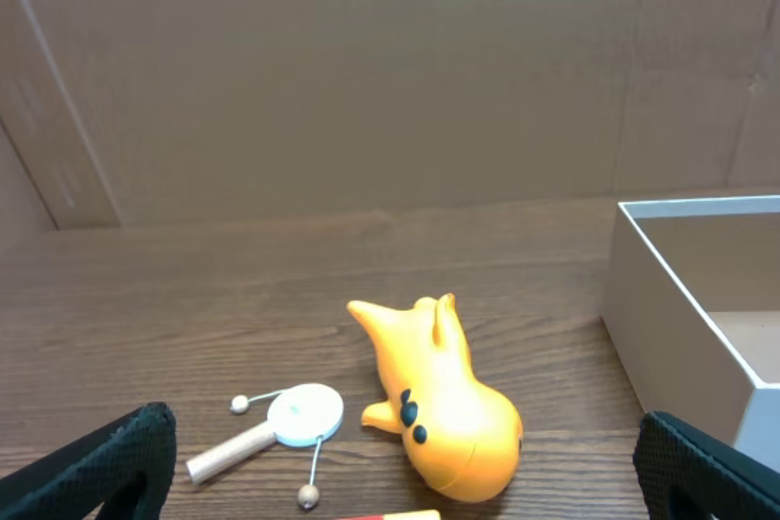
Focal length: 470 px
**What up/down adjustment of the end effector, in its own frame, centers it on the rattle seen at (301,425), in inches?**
The TCP, moving up or down in the gripper's frame to center on the rattle seen at (301,425), needs to go 6.2 inches down.

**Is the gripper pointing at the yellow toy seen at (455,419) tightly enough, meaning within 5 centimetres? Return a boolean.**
false

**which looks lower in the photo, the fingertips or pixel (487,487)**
In the photo, pixel (487,487) appears lower than the fingertips.

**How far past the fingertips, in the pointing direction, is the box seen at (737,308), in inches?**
I'd say 9.8 inches.

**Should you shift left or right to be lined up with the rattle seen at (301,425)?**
Left, as far as I can tell.

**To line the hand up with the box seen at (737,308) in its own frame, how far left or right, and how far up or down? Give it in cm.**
To line the gripper up with the box seen at (737,308) in its own frame, it should move 26.2 centimetres right and 12.5 centimetres down.

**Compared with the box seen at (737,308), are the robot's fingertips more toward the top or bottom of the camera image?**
The robot's fingertips are nearer the bottom of the camera image than the box seen at (737,308).

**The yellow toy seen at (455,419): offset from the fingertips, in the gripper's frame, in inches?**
You'd move 0.9 inches right, 4.1 inches down and 4.2 inches forward.

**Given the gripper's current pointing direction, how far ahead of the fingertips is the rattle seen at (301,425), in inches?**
It's 6.1 inches.

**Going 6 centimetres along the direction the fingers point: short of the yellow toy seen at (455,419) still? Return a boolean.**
true

